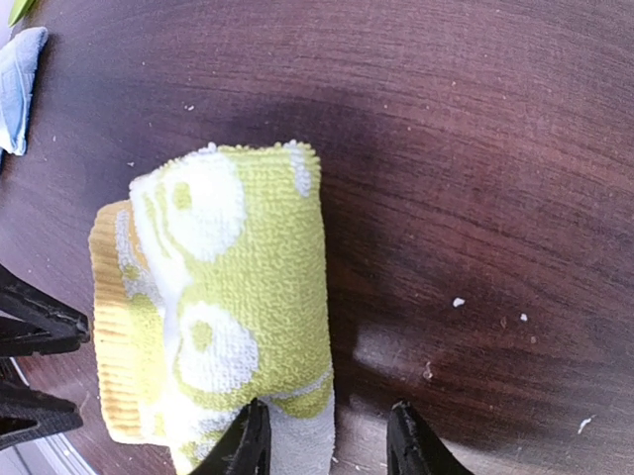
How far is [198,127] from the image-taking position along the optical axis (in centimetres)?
13.1

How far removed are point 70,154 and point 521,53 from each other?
0.838 feet

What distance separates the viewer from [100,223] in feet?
0.401

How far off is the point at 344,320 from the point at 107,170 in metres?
0.152

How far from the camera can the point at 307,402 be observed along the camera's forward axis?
0.085 m

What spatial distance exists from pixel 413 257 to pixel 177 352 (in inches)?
2.86

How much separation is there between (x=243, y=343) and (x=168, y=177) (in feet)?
0.142

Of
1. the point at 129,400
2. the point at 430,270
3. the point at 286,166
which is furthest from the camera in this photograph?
the point at 129,400

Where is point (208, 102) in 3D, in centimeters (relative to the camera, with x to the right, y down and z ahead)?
(-4.8, -5.6, 12.9)

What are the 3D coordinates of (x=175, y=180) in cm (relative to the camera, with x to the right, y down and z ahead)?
(-3.4, -1.3, 7.4)

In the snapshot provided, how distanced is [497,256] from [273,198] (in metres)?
0.066

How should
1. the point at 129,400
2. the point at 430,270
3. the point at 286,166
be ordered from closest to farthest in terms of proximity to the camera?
1. the point at 286,166
2. the point at 430,270
3. the point at 129,400

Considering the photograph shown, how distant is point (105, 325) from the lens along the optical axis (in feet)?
0.401

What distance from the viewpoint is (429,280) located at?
9.8 centimetres

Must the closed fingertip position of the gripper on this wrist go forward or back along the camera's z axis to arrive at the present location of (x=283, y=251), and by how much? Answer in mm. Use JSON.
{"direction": "back", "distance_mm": 18}

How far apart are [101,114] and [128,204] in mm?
93

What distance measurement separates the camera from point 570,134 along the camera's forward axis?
7.9 cm

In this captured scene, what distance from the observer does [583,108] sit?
76mm

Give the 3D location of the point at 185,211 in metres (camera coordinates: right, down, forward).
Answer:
(-0.031, -0.006, 0.073)

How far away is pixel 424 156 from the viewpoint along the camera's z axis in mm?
97

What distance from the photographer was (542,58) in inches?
3.13

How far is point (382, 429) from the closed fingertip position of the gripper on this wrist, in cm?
2.9

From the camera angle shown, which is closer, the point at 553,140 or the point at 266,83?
the point at 553,140

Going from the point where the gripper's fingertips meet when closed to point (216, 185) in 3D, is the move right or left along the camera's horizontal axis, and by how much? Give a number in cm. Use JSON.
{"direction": "left", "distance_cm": 2.5}

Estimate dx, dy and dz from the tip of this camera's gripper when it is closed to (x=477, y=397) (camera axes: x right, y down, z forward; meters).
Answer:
(0.049, -0.002, 0.000)

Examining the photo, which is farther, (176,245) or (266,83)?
(266,83)
